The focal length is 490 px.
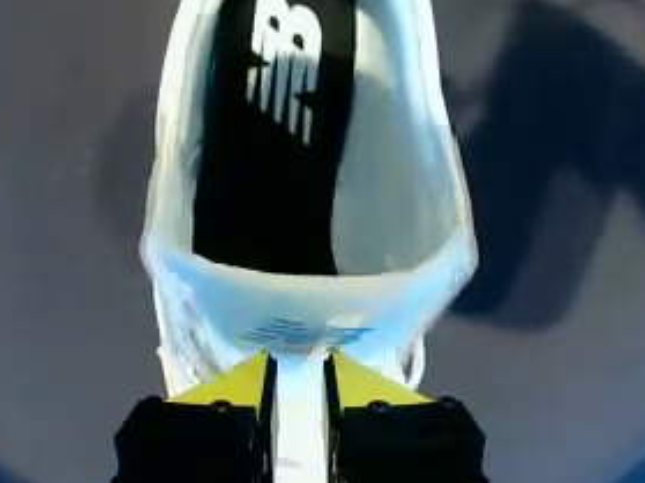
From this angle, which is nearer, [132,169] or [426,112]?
[426,112]

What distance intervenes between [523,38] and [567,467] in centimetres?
30.5

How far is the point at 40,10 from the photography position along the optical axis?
19.6cm

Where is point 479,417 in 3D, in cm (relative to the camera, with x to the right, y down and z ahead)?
(9.8, 11.3, 28.3)

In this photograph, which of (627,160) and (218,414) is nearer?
(218,414)

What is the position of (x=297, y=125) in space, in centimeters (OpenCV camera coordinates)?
(-1.0, -4.5, 18.7)

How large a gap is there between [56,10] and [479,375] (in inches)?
12.17

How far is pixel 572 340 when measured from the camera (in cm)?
27.9

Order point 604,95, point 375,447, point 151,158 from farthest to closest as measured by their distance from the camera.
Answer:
point 604,95 → point 151,158 → point 375,447

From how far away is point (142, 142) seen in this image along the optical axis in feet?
0.72

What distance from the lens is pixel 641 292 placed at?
280 mm

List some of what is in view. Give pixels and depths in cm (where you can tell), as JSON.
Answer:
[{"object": "tongue", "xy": [299, 303]}, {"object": "black insole", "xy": [271, 102], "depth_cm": 18.3}]

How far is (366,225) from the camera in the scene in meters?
0.19

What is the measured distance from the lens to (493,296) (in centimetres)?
26.3

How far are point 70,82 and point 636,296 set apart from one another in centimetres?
36.5

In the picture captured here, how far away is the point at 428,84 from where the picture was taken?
14.5cm

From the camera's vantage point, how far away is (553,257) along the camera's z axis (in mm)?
263

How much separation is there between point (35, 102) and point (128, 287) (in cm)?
10.7
